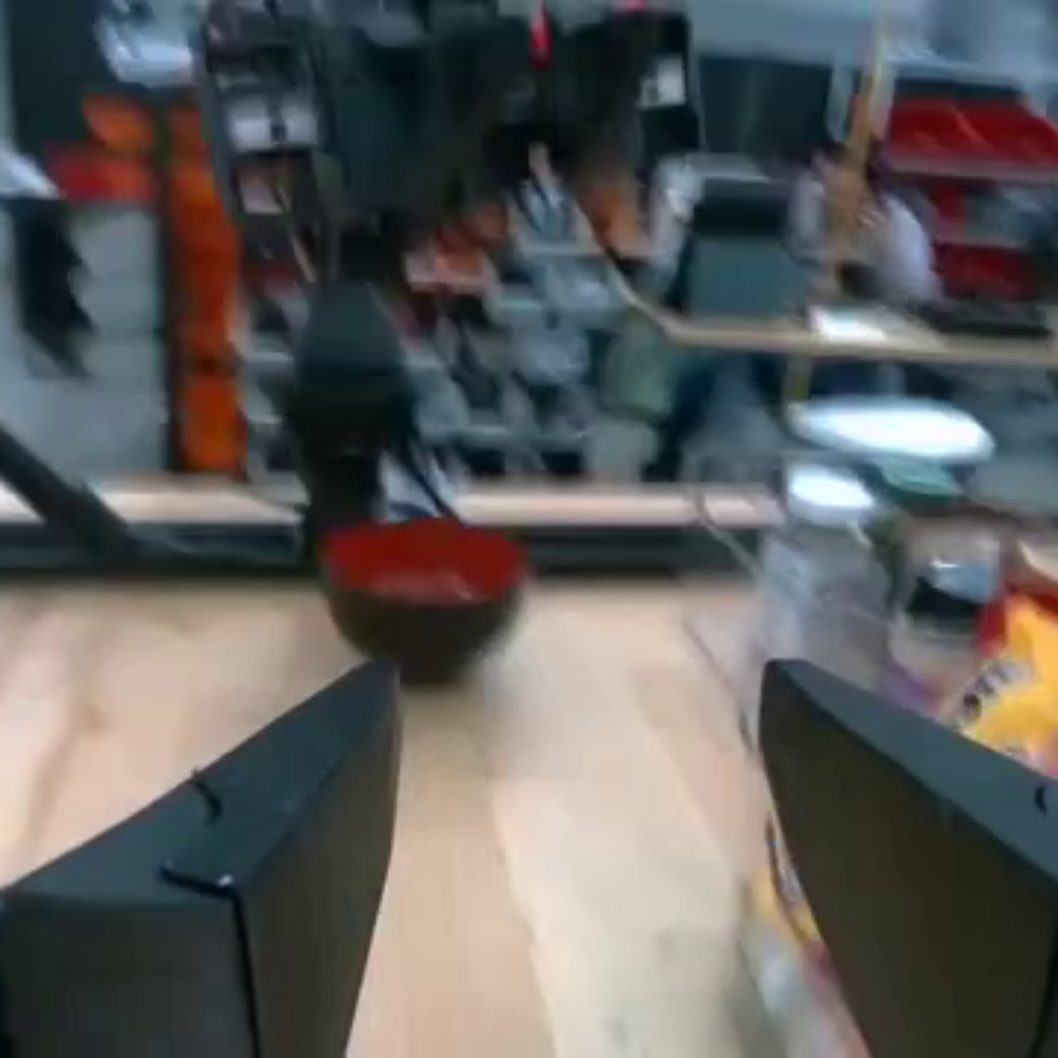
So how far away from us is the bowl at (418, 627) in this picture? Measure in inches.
18.6 inches
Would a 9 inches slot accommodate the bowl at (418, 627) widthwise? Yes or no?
Yes
